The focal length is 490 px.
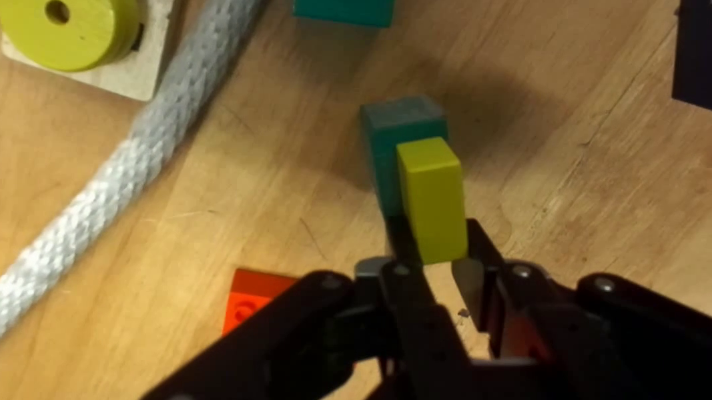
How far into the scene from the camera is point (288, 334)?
3.99 inches

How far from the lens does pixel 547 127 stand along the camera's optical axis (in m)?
0.210

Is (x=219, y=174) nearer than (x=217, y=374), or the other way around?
(x=217, y=374)

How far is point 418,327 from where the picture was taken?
0.098 metres

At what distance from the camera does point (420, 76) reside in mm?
197

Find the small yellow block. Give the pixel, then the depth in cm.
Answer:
(436, 203), 15.1 cm

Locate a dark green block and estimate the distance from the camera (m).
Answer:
(402, 113), 0.174 m

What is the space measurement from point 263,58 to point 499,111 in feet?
0.325

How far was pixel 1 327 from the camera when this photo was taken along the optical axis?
0.214m

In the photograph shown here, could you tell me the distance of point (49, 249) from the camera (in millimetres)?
199

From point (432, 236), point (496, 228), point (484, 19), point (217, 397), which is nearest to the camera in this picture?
point (217, 397)

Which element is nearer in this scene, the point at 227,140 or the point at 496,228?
the point at 227,140

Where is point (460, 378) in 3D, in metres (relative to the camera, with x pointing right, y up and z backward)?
(0.017, -0.030, -0.083)

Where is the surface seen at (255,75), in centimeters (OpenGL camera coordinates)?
(-4.0, 4.9, -19.2)

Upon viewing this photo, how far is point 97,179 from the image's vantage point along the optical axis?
0.193 m

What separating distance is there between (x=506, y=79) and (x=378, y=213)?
0.258ft

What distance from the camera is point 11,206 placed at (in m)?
0.205

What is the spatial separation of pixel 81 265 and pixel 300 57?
0.447 feet

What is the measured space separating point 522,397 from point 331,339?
4.6 centimetres

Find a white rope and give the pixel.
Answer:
(116, 170)
